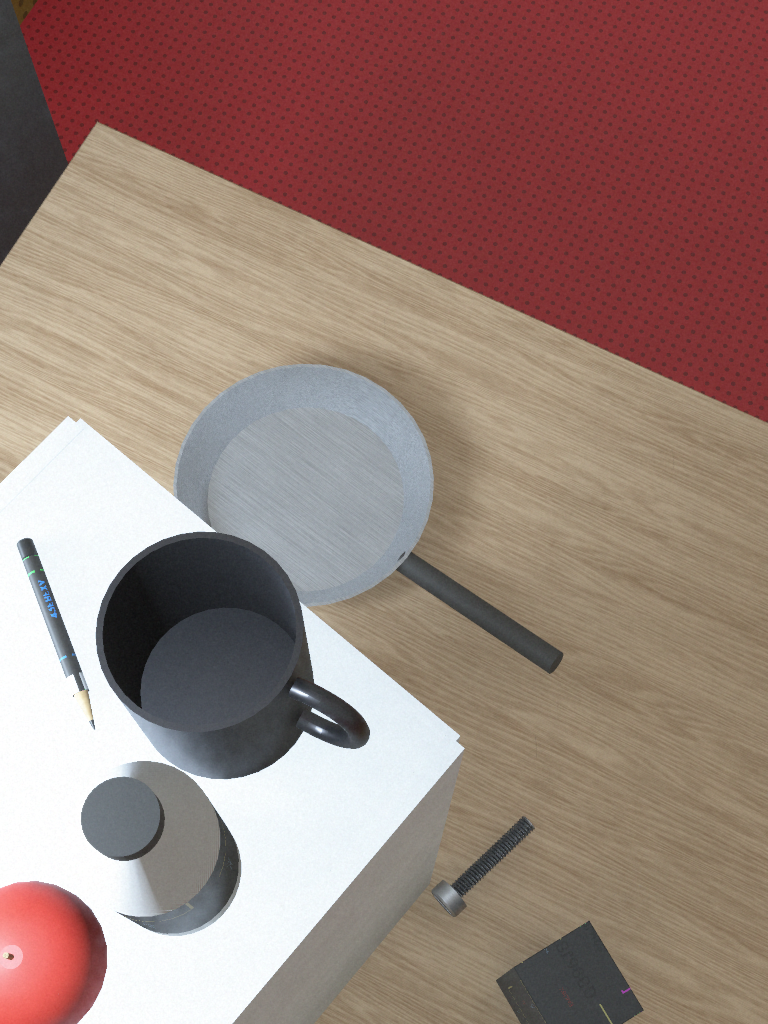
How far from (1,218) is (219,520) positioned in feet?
1.547

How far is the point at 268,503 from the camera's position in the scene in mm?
1435

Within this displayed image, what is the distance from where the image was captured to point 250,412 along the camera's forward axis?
57.31 inches

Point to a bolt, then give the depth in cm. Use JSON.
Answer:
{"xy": [480, 868], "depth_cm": 130.3}

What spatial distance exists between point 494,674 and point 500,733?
5.4cm

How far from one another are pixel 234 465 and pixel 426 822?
2.133 ft

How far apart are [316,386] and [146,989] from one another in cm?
81.6

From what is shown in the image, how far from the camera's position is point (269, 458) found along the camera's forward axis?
4.760ft

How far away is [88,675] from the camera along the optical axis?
76.5 centimetres

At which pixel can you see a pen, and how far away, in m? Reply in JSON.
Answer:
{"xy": [55, 626], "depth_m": 0.765}

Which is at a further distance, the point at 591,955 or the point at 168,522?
the point at 591,955

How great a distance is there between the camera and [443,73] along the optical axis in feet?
7.856

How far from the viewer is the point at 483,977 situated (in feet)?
4.242

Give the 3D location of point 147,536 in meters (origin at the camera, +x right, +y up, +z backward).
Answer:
(-0.123, -0.013, -0.791)

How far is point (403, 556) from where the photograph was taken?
137.5cm

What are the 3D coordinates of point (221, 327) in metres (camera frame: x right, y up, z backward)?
(-0.161, 0.183, -1.503)

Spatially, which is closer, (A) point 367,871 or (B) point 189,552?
(B) point 189,552

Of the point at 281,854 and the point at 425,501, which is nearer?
the point at 281,854

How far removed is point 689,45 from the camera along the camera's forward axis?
7.915ft
